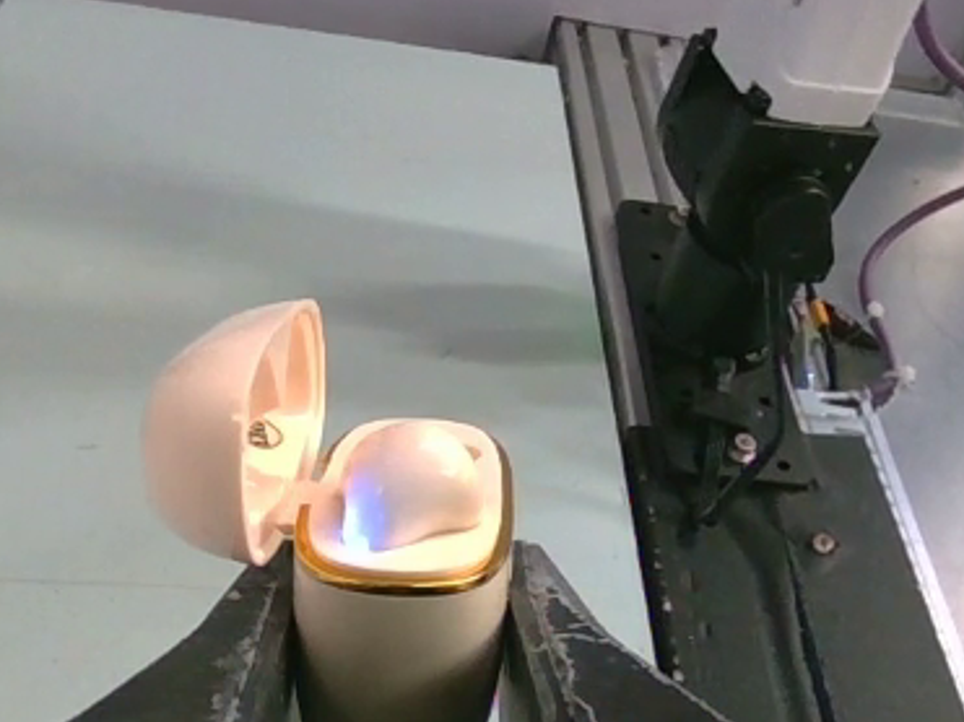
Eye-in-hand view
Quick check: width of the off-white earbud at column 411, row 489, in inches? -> 0.6 inches
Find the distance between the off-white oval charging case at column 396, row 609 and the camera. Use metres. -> 0.108 metres
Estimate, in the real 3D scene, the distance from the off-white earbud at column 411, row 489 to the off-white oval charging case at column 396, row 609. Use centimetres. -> 1.3 centimetres
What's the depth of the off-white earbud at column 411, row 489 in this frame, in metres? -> 0.114 metres
